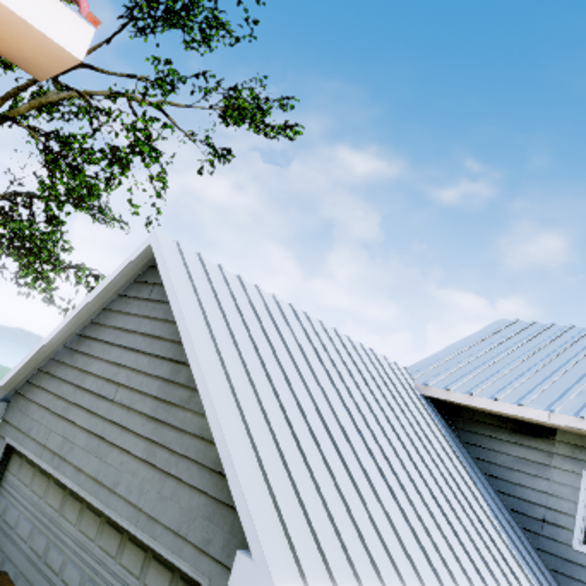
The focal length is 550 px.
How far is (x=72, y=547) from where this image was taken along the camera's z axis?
276 inches

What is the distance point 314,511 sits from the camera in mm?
6095

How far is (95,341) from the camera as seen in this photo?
321 inches

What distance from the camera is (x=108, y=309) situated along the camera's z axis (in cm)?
825

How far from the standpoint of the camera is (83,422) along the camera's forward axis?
7623mm

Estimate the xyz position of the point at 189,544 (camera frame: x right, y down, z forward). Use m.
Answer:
(-1.13, 2.61, 5.81)

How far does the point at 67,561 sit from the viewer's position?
698 cm

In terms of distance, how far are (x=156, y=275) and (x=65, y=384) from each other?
7.77 feet

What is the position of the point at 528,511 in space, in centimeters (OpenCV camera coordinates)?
(426, 408, 1171)

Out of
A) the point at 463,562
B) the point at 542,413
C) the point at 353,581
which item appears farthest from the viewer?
the point at 542,413

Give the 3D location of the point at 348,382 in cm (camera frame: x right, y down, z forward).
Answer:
(83, 150, 978)

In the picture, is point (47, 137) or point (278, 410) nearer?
point (278, 410)

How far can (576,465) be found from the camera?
455 inches

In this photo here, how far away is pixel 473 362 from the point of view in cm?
1447

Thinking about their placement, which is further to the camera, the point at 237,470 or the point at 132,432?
the point at 132,432

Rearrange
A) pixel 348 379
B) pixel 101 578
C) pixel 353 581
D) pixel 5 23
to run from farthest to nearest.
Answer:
pixel 348 379 > pixel 101 578 > pixel 353 581 > pixel 5 23

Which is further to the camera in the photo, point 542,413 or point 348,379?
point 542,413

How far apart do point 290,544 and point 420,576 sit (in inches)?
93.4

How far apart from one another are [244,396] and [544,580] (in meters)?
7.27

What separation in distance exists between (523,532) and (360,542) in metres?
6.46

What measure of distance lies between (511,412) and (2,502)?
9.52 metres

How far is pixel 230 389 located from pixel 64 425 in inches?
126

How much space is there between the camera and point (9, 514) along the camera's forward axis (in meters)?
8.11
